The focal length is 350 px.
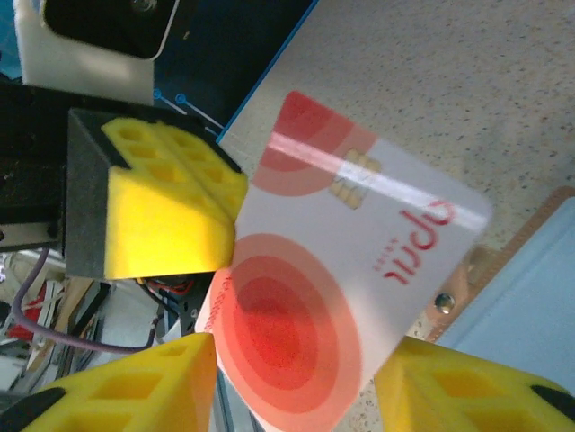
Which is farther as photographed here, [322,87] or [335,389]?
[322,87]

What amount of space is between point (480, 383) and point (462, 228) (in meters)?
0.032

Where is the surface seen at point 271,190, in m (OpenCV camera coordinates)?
(-0.004, -0.008, 0.090)

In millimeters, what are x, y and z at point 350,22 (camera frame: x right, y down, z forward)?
(80, -253, 450)

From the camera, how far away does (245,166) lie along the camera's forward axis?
0.494 m

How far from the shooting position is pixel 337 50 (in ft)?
1.443

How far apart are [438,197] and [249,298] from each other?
5.8 centimetres

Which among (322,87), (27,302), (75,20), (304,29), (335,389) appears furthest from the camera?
(27,302)

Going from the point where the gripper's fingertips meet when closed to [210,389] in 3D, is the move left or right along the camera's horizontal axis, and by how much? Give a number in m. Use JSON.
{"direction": "left", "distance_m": 0.021}

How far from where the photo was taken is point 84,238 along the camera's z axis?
110 millimetres

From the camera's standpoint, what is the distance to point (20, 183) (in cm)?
12.6

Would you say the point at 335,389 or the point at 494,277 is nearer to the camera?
the point at 335,389

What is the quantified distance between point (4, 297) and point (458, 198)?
108.0 centimetres

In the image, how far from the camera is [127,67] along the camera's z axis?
0.142 meters

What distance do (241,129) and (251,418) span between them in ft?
1.441

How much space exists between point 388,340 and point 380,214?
0.087 feet

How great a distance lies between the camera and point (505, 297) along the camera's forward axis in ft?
0.502

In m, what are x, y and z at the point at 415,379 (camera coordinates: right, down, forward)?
(0.024, 0.030, 0.065)

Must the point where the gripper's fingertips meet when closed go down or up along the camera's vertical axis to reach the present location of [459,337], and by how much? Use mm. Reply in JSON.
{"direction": "down", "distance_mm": 18}

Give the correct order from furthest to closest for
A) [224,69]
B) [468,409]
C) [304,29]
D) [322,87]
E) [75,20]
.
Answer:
[224,69] > [304,29] > [322,87] > [75,20] > [468,409]

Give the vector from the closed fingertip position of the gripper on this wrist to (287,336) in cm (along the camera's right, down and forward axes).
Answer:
(-0.2, -0.4, -0.2)

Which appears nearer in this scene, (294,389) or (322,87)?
(294,389)

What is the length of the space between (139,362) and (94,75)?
0.116 m

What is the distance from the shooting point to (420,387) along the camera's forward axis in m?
0.062

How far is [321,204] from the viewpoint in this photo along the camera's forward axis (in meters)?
0.081

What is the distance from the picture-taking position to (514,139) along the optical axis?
0.202 metres

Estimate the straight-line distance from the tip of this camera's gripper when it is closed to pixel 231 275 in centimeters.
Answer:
2.8
